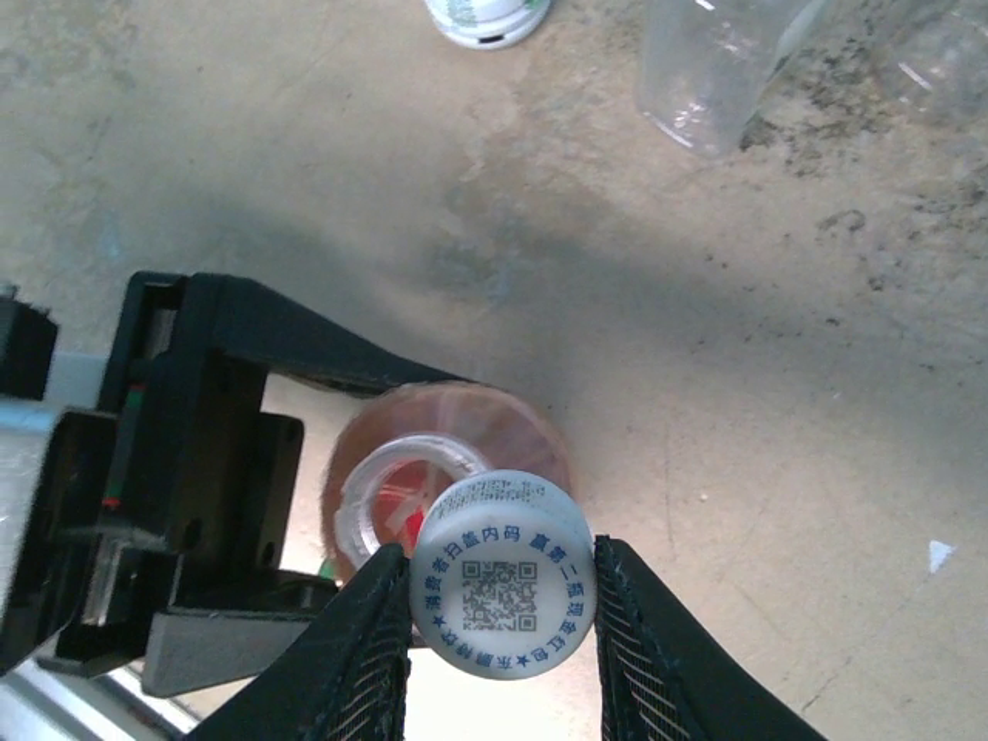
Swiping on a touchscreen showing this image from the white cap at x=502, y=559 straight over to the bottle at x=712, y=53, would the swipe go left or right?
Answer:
Right.
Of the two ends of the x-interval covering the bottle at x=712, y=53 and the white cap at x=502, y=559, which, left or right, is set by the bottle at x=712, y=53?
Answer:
Right.
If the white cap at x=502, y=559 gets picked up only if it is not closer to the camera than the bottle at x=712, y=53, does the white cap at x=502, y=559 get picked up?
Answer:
No.
